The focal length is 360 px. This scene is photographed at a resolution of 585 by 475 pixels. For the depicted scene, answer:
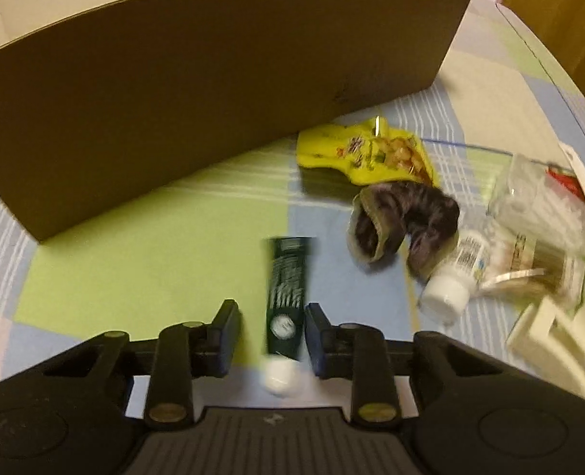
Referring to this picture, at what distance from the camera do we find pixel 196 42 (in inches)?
5.28

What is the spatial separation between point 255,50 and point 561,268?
0.211 metres

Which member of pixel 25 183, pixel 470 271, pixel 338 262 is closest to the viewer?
pixel 25 183

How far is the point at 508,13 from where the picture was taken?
1.601 feet

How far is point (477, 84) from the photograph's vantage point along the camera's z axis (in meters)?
0.309

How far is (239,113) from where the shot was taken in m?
0.187

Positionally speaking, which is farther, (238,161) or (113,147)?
(238,161)

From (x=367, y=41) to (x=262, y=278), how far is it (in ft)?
0.507

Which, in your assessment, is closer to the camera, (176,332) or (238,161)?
(176,332)

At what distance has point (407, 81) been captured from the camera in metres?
0.256

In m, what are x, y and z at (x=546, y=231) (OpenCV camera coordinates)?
(0.172, -0.002, 0.198)

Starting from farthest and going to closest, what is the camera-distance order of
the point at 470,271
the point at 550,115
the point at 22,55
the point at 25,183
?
the point at 550,115, the point at 470,271, the point at 25,183, the point at 22,55

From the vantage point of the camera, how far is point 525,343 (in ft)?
0.521

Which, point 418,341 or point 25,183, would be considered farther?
point 25,183

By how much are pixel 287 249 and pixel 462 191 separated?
0.136 metres

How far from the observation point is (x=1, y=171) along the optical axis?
11.8 centimetres

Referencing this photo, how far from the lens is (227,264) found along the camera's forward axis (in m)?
0.178

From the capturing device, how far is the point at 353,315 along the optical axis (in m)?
0.173

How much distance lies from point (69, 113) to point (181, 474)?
0.141 m

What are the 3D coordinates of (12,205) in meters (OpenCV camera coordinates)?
(-0.137, -0.014, 0.136)

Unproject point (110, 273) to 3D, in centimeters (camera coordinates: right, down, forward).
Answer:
(-9.2, 1.9, 16.5)

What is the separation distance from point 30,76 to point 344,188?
0.581 feet

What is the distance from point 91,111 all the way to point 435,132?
0.239 m
